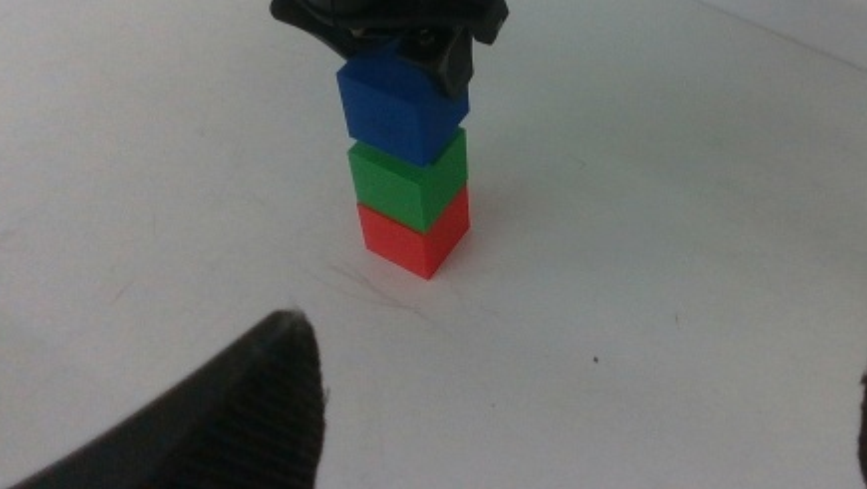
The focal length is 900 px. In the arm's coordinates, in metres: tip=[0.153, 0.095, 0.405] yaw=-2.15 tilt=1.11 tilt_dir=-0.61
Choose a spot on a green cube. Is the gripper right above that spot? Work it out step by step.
Green cube: pixel (403, 190)
Going straight down, the gripper lands: below the picture
Gap right in the picture ≈ -0.078 m
Gap up in the picture ≈ 0.274 m
Picture right, in the arm's axes = (cos(yaw), sin(yaw)) = (cos(-2.15), sin(-2.15)) = (-0.547, -0.837)
Picture up, in the arm's axes = (-sin(yaw), cos(yaw)) = (0.837, -0.547)
Move = gap right × picture right + gap up × picture up = -0.078 × (-0.547, -0.837) + 0.274 × (0.837, -0.547) = (0.272, -0.085) m
Target = tip + move = (0.153, 0.095) + (0.272, -0.085) = (0.425, 0.010) m
Length of the move = √(0.272² + (-0.085)²) = 0.285 m
Lined up (within 0.02 m)? 0.285 ≥ 0.02, so no
